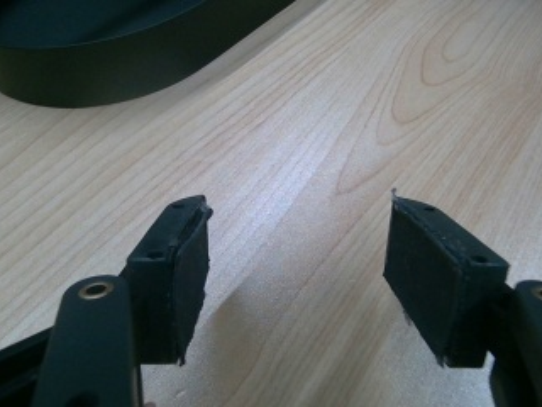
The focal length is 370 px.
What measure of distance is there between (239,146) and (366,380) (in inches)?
3.82

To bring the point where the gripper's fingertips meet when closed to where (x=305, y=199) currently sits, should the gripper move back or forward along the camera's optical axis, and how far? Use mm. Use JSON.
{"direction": "forward", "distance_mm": 25}

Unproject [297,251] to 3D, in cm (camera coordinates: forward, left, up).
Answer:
(12.6, -0.9, -1.7)

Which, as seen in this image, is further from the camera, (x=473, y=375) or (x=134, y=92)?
(x=134, y=92)

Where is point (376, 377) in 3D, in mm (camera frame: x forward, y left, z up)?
(104, -30, -49)

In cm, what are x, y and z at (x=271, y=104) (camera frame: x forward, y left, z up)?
(16.6, 0.0, 4.5)

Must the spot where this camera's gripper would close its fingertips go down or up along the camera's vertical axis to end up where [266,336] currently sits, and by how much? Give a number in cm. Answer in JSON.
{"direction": "down", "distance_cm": 3.4}

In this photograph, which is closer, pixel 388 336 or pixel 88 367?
pixel 88 367

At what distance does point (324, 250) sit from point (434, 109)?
8.6cm

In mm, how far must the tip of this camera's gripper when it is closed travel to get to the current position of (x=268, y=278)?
22

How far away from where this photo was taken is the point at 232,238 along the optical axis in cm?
12.9

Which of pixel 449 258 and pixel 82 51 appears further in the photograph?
pixel 82 51

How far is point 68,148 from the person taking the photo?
0.507ft

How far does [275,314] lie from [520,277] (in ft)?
0.259

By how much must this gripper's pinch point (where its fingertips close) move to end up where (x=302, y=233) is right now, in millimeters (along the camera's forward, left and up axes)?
(17, -3, -4)

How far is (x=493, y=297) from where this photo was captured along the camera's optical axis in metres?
0.068

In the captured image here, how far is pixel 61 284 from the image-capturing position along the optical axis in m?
0.121

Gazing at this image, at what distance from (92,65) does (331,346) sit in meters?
0.144

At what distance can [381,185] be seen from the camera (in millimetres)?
140

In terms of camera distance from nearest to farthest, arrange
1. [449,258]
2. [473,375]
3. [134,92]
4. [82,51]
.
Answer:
[449,258], [473,375], [82,51], [134,92]

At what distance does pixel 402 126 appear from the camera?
157 mm

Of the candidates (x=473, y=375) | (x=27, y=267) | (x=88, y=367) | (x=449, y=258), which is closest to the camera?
(x=88, y=367)

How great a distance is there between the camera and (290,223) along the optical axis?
132mm

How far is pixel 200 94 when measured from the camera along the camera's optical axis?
0.562ft

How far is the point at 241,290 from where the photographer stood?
119 millimetres

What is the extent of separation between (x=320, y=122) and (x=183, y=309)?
0.108 meters

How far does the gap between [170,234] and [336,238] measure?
0.222ft
